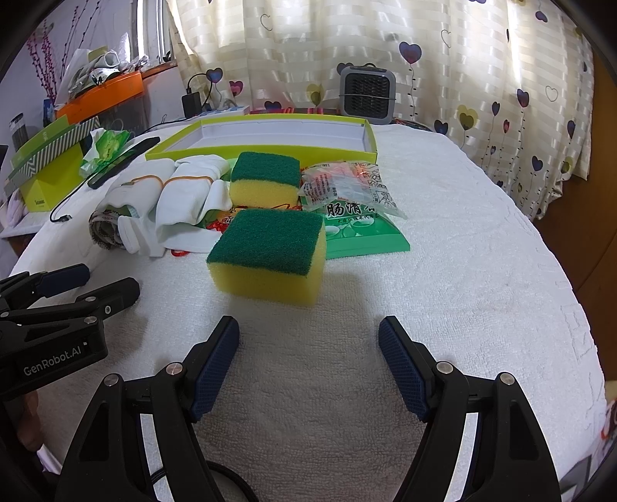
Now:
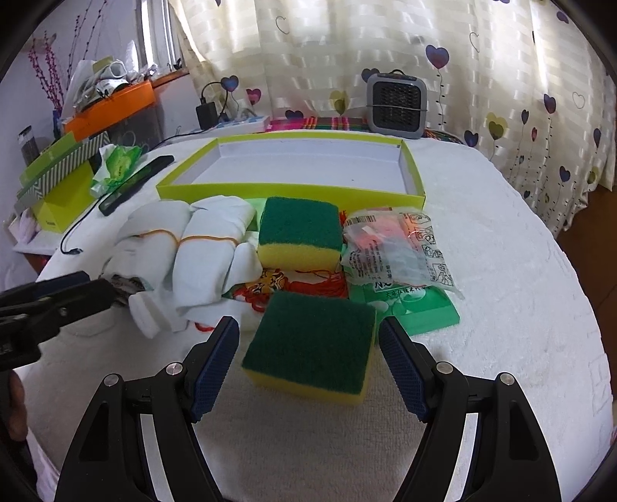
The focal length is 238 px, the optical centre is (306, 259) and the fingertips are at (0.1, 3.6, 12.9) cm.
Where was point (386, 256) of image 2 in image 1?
[333, 182]
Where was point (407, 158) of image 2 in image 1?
[368, 132]
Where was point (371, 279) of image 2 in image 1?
[321, 202]
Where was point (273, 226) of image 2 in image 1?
[243, 168]
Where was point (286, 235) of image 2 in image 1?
[253, 173]
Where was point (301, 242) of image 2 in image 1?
[265, 179]
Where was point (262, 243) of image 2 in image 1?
[233, 181]
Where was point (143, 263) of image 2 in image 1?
[133, 197]
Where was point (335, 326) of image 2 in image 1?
[287, 227]
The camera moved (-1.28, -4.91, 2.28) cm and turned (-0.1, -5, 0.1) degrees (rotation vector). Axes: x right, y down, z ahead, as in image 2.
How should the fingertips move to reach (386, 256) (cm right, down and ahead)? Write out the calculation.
In image 1: (333, 182)
Lens distortion: small
Without the rotation = (333, 182) rotated by (0.1, 5, -0.1) degrees = (354, 180)
Shift in y = 180 - 256 = -76 px
Pixels from centre = 180 - 259 = -79 px
Depth = (focal length × move down - pixels from centre × move ahead) / shift = (238 × (-4.91) - (-79) × 2.28) / (-76) = (-1168.58 - (-180.12)) / (-76) = -988.46 / (-76) = 13.0 cm
Right of the camera = (x - centre x) × depth / focal length = (386 - 306) × 13.0 / 238 = 4.4 cm
Down from the camera = (y - centre y) × depth / focal length = (256 - 259) × 13.0 / 238 = -0.2 cm
From the fingertips = (right, down, depth) - fingertips = (4.4, -0.2, 13.0) - (0.1, 3.6, 12.9) = (4.3, -3.8, 0.1) cm
Between the fingers? no
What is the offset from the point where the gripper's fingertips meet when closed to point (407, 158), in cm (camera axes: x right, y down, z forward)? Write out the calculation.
In image 1: (368, 132)
Lens distortion: too large to triangulate
Depth by eye ≈ 24.6 cm
Right of the camera ≈ 11.9 cm
Down from the camera ≈ -11.9 cm
From the fingertips = (right, down, depth) - fingertips = (11.9, -11.9, 24.6) - (0.1, 3.6, 12.9) = (11.8, -15.5, 11.7) cm
Between the fingers? no
